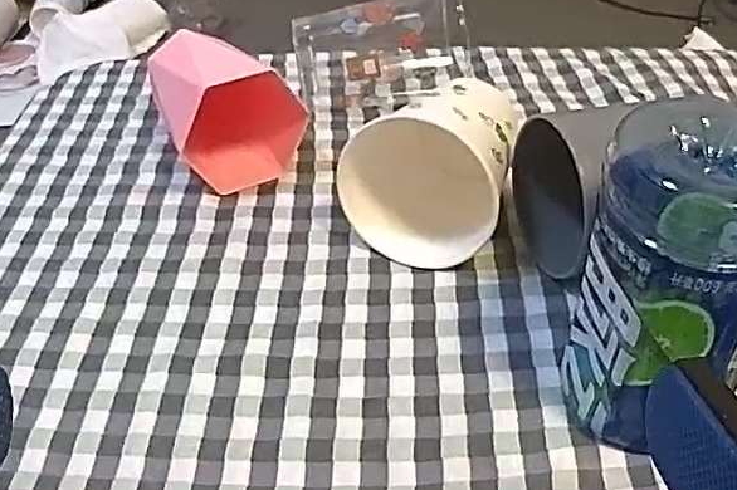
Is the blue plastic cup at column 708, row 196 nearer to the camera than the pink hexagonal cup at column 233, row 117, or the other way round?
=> The blue plastic cup, by the look of it.
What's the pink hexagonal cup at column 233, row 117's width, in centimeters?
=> It's about 6 centimeters across.
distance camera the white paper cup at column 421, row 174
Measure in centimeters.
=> 33 centimeters or so.
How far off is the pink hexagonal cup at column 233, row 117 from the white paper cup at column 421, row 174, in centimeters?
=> Looks like 10 centimeters.
